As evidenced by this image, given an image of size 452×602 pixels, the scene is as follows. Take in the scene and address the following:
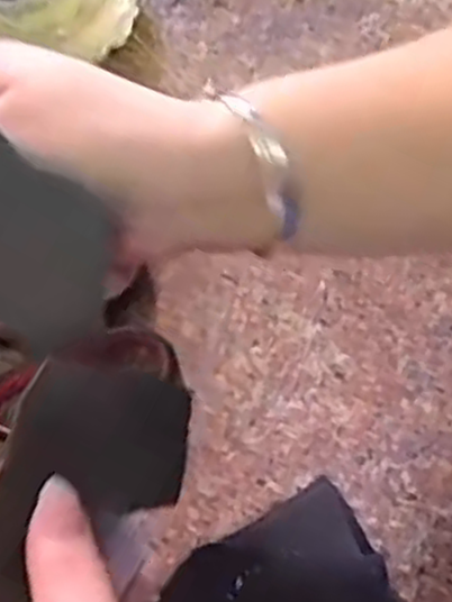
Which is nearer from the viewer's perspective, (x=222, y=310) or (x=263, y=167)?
(x=263, y=167)

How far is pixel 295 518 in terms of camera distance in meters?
0.344

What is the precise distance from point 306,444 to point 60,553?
0.487 feet

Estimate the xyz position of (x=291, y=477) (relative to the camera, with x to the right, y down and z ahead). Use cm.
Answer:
(2.9, 7.6, 36.5)

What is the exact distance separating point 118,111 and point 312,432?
171mm

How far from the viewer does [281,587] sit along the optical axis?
33.2cm

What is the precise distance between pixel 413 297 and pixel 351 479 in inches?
3.50

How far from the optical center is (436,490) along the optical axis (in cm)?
35.4

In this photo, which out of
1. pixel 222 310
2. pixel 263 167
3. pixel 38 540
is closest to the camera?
pixel 38 540

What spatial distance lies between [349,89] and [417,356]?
13.9cm

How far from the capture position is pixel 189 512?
36.6 cm

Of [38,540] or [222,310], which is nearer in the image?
[38,540]

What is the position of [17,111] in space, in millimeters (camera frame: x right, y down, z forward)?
(-63, -58, 267)

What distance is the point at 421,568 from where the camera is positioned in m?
0.344

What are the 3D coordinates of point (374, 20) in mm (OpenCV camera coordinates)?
(81, -153, 451)

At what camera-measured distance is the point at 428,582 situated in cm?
34.2

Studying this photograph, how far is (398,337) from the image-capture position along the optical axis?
382mm

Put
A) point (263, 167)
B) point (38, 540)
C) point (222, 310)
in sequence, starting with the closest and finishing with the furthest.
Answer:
point (38, 540)
point (263, 167)
point (222, 310)

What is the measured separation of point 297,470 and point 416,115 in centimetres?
16.1

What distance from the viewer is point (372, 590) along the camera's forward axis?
337 mm

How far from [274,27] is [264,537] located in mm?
268

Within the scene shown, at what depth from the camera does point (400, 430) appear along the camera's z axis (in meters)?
0.366
